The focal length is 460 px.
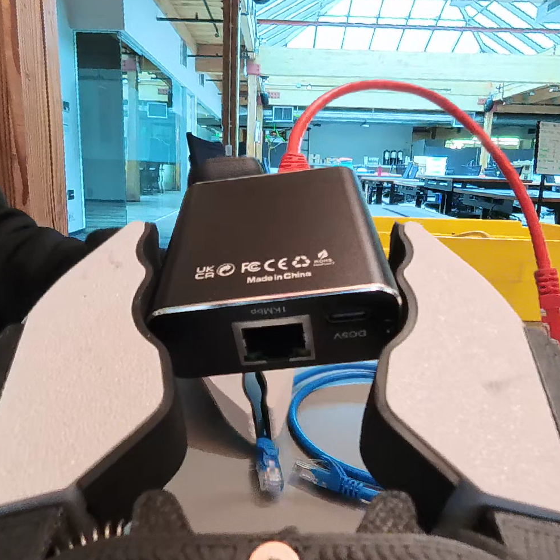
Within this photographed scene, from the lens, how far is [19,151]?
80.6 cm

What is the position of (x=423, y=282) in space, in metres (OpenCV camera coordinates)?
(0.032, 0.000, 0.101)

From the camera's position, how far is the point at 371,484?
0.831 ft

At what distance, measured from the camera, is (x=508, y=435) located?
7.1 cm

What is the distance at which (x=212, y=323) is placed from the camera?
3.59 inches

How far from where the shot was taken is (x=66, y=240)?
0.446 meters

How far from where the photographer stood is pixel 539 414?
0.074 m

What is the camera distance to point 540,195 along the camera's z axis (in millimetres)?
3026

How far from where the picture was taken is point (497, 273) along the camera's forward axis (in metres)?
0.533

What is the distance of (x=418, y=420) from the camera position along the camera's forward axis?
0.073 meters
